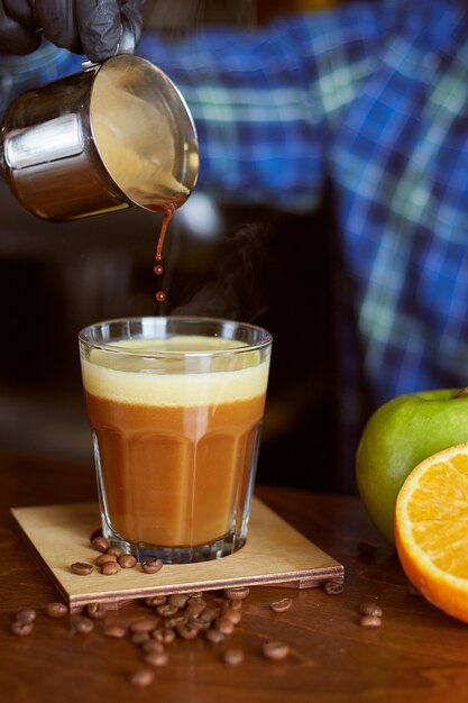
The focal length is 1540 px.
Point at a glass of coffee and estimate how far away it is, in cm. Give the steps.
Pixel: (175, 431)
Opposite edges: (173, 317), (180, 562)
Apparent span = sqrt((180 - 173)^2 + (562 - 317)^2) = 245 px
True span ≈ 10.4 cm
Distance = focal length * true span / apparent span = 1540 * 10.4 / 245 = 65.4 cm
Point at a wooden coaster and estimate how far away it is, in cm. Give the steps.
Pixel: (128, 585)
Opposite edges: (34, 551), (343, 569)
Apparent span = sqrt((343 - 34)^2 + (569 - 551)^2) = 310 px
True span ≈ 12.8 cm
Distance = focal length * true span / apparent span = 1540 * 12.8 / 310 = 63.6 cm
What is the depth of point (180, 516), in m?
0.651
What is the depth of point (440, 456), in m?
0.618
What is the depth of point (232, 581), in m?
0.618
